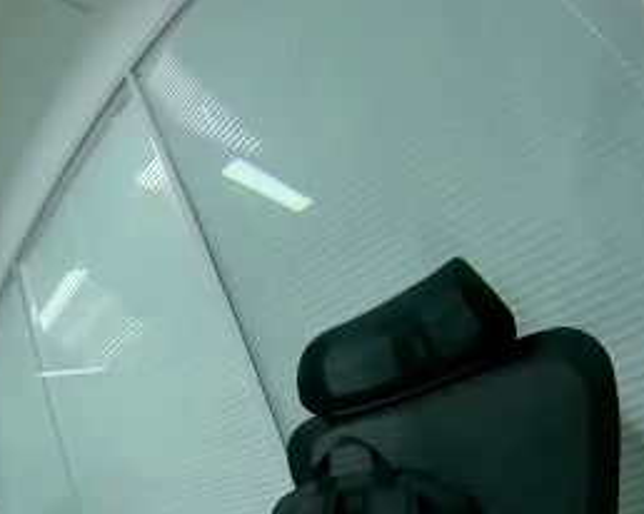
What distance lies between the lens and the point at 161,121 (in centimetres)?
118.1

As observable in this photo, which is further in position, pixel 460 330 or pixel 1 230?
pixel 1 230

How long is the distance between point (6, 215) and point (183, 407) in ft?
5.549

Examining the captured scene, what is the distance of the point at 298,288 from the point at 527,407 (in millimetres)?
527

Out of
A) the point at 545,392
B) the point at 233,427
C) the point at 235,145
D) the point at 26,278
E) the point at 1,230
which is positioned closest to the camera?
the point at 545,392

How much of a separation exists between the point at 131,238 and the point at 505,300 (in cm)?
106.0

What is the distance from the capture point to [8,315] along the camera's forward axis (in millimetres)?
1595

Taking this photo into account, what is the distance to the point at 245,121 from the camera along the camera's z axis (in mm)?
1016

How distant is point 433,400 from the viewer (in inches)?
20.67

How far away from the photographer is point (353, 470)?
0.470 metres

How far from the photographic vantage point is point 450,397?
515 mm

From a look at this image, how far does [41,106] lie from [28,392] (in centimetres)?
149.4

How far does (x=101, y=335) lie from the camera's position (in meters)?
1.167

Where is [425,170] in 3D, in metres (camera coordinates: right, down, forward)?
(0.200, -0.169, 0.790)

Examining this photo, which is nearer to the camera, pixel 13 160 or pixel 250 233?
pixel 250 233

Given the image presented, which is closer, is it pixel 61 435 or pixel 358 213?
pixel 358 213

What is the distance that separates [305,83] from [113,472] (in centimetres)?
134.5

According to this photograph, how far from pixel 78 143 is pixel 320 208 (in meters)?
1.131

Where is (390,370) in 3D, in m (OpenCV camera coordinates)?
(0.111, 0.168, 0.582)

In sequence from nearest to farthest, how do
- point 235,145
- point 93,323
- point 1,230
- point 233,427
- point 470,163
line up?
point 470,163, point 233,427, point 235,145, point 93,323, point 1,230

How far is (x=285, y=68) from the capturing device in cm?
98.5

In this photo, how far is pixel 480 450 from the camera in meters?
0.474

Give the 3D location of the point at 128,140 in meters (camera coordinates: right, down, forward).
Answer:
(-0.636, -0.443, 1.256)
